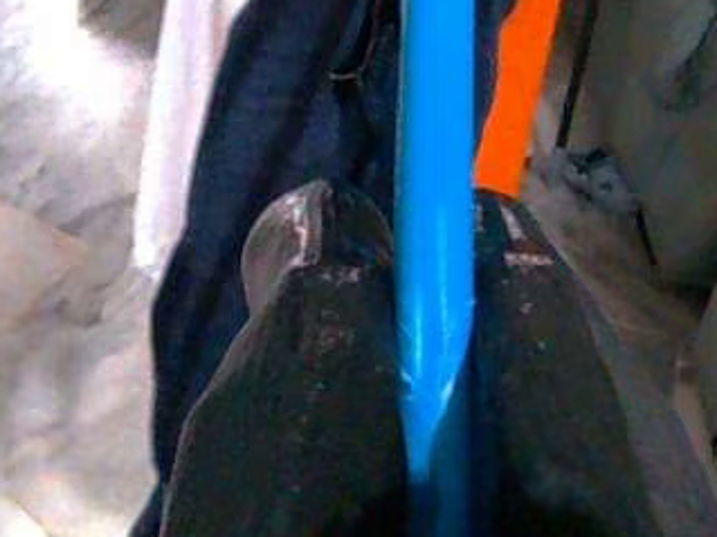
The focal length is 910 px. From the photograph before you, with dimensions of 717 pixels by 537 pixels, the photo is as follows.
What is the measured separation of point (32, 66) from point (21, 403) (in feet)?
1.989

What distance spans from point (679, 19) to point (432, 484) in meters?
1.157

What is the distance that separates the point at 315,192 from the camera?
9.0 cm

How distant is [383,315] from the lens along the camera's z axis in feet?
0.236

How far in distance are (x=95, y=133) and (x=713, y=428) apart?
87.4cm

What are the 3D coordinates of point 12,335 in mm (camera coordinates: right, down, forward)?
(-385, 75, 1012)

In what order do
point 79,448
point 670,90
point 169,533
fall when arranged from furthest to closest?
point 670,90
point 79,448
point 169,533

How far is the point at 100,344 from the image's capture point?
1.021 m

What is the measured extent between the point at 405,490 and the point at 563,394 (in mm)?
13

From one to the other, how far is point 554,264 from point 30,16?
1.517m

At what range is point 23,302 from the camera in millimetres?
1046

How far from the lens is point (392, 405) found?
0.212 feet

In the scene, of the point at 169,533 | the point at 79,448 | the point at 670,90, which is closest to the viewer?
the point at 169,533

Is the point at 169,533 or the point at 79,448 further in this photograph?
the point at 79,448

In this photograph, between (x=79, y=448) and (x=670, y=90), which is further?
(x=670, y=90)

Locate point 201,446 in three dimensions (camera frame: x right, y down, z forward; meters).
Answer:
(-0.011, 0.012, 0.063)

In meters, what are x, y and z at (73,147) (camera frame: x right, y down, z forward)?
(-0.391, -0.166, 1.237)

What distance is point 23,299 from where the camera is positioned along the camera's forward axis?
3.430ft

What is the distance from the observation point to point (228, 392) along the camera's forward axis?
65 millimetres

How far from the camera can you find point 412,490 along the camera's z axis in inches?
2.67

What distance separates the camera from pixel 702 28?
1080mm

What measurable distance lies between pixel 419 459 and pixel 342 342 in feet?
0.035

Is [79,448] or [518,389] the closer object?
[518,389]
